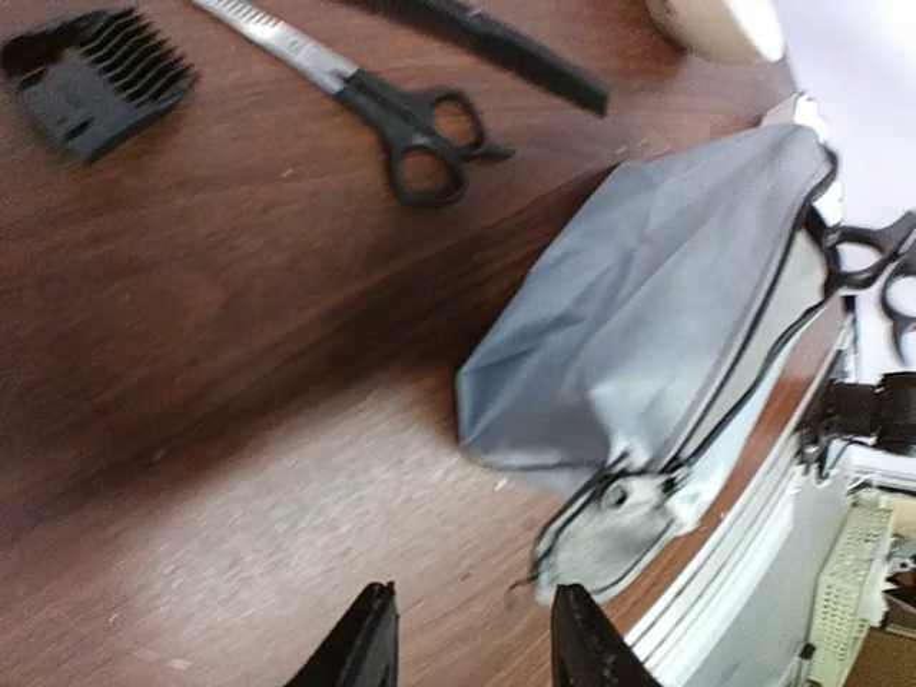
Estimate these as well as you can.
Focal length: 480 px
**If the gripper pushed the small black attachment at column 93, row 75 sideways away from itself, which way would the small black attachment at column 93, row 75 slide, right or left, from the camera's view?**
left

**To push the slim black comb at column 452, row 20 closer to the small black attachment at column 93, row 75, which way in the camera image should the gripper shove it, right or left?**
left

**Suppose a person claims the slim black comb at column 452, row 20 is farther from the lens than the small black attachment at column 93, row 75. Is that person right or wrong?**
right

